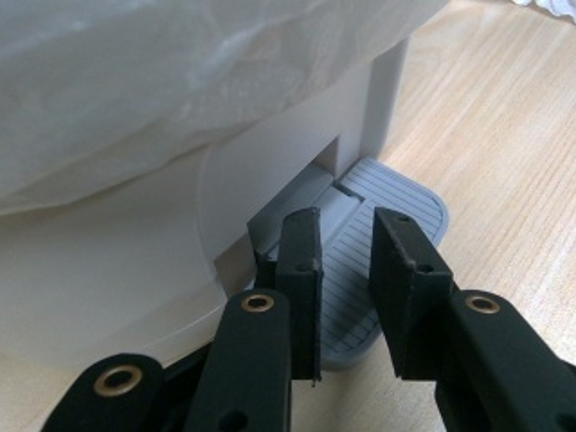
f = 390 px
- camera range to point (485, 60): 7.5 inches.
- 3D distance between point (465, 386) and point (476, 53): 7.4 inches.
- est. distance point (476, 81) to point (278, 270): 6.3 inches.
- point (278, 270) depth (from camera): 2.9 inches.
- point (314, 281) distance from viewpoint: 2.9 inches.
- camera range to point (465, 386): 2.3 inches.
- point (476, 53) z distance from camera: 7.7 inches.
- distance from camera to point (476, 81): 7.1 inches.
